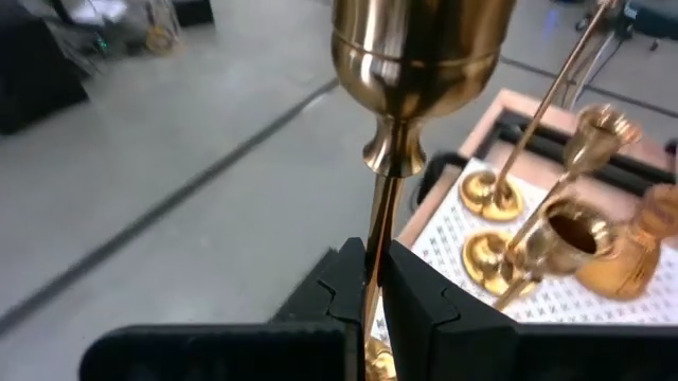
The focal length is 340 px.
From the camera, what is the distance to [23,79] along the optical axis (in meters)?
1.769

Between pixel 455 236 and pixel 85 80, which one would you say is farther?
pixel 85 80

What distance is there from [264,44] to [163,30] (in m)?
0.806

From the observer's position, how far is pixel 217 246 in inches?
56.61

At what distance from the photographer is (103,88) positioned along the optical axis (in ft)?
7.080

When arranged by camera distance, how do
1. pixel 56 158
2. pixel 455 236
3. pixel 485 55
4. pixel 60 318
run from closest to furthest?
1. pixel 485 55
2. pixel 455 236
3. pixel 60 318
4. pixel 56 158

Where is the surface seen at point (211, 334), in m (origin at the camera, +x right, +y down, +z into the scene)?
(-0.013, 0.014, 0.035)

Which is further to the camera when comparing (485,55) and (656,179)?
(656,179)

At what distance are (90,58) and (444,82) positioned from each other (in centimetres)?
305.2

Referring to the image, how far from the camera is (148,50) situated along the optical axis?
97.91 inches

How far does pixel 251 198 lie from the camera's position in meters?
1.614

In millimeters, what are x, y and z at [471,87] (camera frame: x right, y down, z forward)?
(28, -23, 74)

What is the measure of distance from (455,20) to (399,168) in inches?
1.36

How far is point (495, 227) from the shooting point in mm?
339

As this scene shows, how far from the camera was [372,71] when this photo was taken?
72 mm

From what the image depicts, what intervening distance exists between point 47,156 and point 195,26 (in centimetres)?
156.5

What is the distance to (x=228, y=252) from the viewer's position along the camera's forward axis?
1.421m
